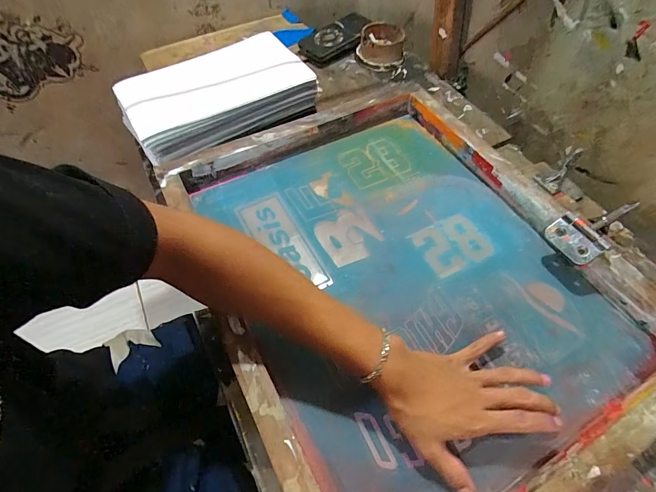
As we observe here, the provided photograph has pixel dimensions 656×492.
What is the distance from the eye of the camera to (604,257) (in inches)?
17.02

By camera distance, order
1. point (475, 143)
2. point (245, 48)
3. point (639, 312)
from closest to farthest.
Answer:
point (639, 312) → point (475, 143) → point (245, 48)

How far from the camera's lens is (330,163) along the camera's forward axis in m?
0.560

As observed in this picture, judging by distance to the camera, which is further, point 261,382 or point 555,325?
point 555,325

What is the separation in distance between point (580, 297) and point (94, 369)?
0.590m

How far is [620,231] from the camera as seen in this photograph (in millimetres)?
505

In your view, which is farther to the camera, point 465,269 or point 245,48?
point 245,48

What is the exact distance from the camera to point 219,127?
1.780 feet

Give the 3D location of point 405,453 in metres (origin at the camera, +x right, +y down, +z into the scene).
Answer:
(0.075, 0.199, 0.343)

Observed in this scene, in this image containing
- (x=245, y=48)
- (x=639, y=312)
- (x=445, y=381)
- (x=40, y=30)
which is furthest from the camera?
(x=40, y=30)

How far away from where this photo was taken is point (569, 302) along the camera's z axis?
0.440 metres

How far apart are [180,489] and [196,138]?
45.0cm

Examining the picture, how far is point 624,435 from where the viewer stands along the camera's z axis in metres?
0.324

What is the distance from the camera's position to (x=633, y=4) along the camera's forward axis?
430 mm

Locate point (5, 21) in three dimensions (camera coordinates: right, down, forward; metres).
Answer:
(-0.615, -0.427, 0.679)

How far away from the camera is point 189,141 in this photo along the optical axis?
53.2 cm

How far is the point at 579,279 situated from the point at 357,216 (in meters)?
0.295

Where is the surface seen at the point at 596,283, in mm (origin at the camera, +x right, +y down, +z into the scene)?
(335, 47, 444)

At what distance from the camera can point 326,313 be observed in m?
0.327

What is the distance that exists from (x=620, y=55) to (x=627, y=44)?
1.3 cm

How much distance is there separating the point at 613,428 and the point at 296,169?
482mm

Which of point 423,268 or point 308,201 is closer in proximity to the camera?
point 423,268

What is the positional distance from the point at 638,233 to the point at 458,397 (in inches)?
15.85
